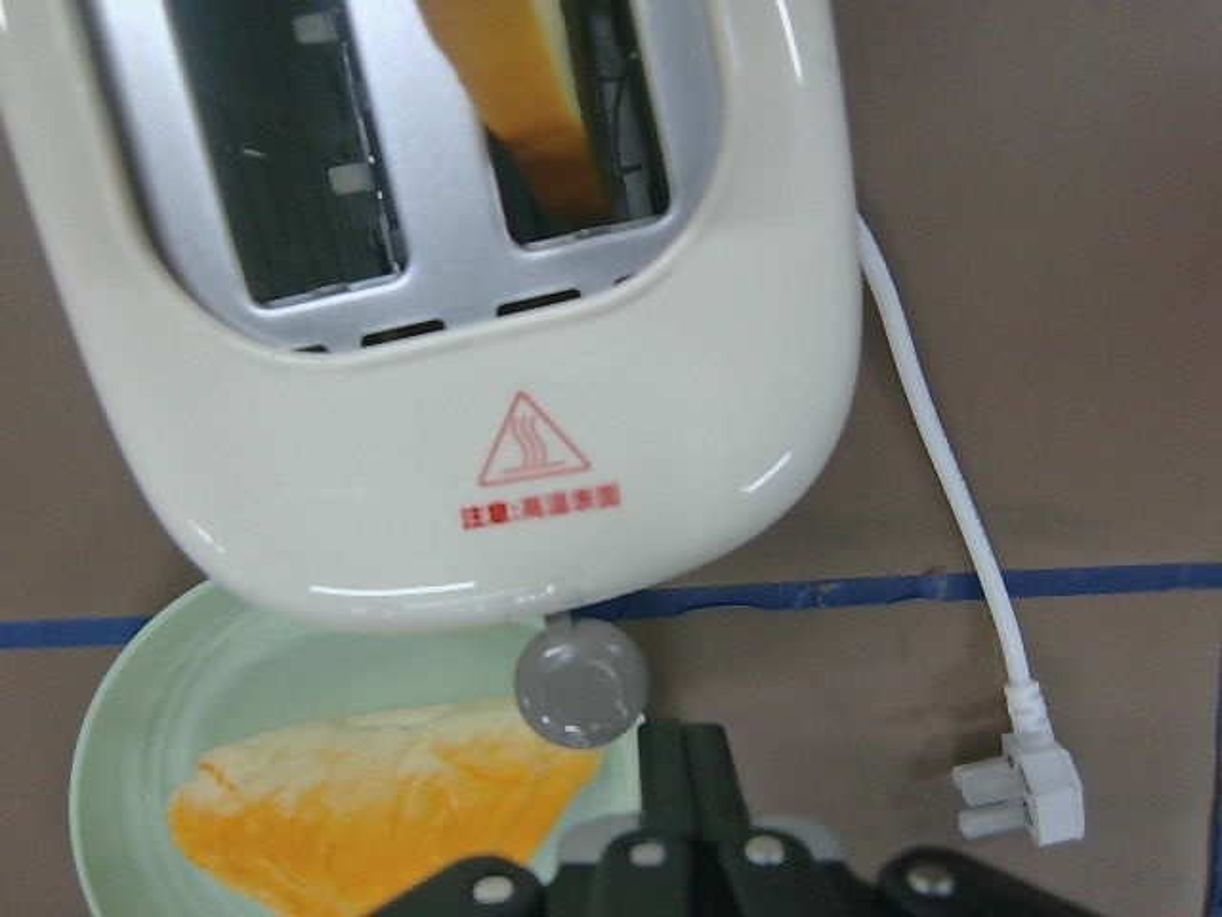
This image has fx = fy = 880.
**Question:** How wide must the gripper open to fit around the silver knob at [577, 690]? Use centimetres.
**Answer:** 2.5cm

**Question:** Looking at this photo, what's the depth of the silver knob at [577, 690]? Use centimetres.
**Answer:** 16.0cm

